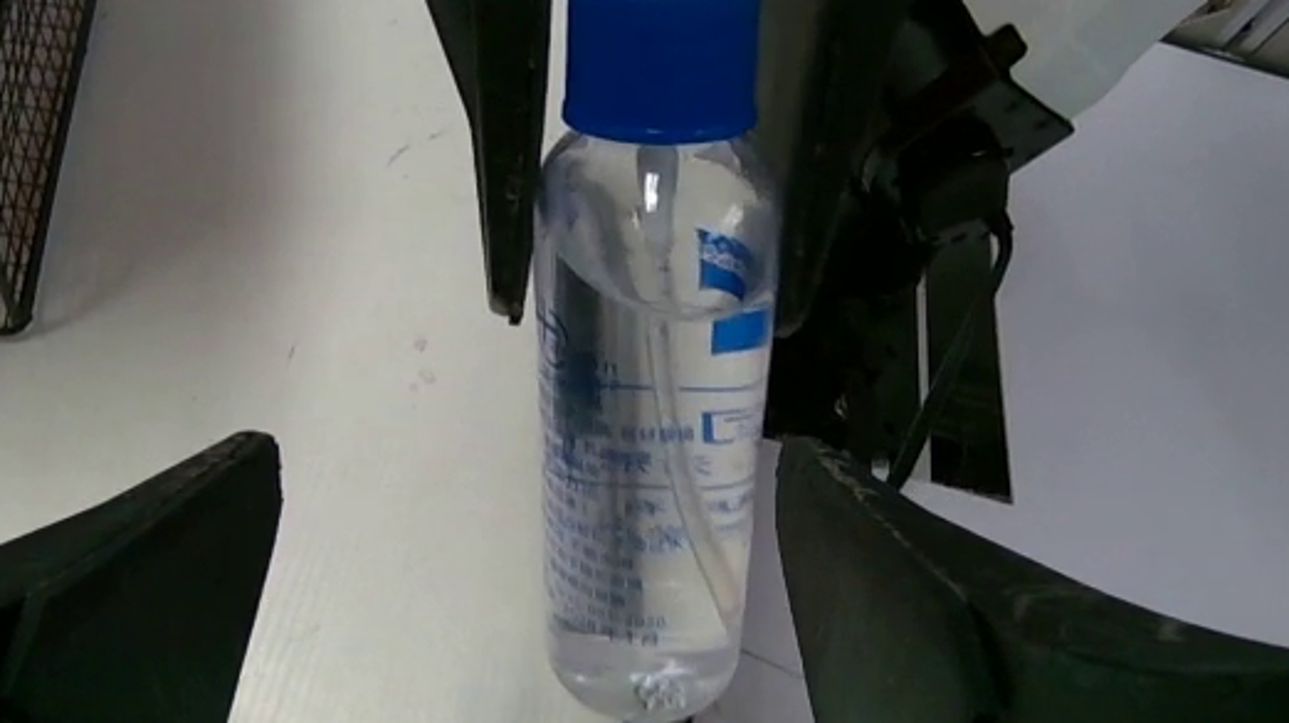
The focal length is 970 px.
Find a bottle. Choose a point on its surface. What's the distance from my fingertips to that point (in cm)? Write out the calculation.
Where the fingertips would meet: pixel (522, 459), depth ~ 14.9 cm
Bottle: pixel (655, 272), depth ~ 11.7 cm
Ahead = object depth - fingertip depth = 11.7 - 14.9 = -3.2 cm
Right of the fingertips ~ 1.7 cm
Down from the fingertips ~ -2.6 cm
Straight-line distance = sqrt(ahead**2 + right**2 + down**2) = sqrt((-3.2)**2 + 1.7**2 + (-2.6)**2) = 4.5 cm
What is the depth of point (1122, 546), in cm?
41.9
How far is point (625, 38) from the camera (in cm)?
10.8
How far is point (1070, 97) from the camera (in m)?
0.334
